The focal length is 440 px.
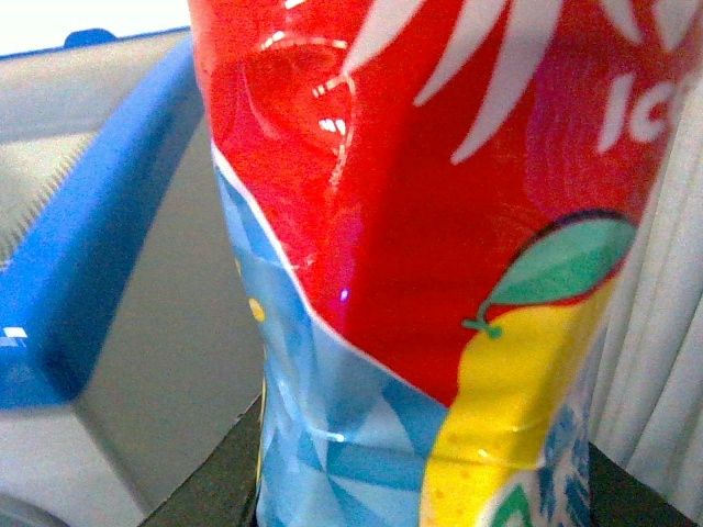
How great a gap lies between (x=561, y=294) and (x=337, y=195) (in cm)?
3.3

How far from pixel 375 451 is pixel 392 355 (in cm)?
1.4

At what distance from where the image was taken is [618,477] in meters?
0.065

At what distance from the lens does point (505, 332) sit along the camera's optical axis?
0.197 feet

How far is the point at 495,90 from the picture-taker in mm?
53

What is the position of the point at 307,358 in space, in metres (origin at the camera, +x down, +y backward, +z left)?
(0.013, -0.061, 0.006)

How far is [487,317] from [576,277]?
13mm

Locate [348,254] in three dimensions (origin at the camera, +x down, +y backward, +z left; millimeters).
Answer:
(-2, -57, 0)

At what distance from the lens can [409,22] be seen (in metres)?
0.051

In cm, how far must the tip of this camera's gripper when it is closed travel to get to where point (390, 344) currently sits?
4.3

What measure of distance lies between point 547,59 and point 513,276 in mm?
27

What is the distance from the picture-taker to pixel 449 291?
58mm

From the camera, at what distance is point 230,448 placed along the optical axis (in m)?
0.070

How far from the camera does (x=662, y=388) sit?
1.515 feet

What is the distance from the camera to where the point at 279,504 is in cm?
6.2

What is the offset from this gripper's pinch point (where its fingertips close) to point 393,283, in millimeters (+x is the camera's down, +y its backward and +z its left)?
(-21, 43, 2)

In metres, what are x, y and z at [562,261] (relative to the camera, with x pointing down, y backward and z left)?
(-0.001, -0.058, -0.028)

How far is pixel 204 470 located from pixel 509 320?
0.164 ft

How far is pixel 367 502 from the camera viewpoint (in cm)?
5.9
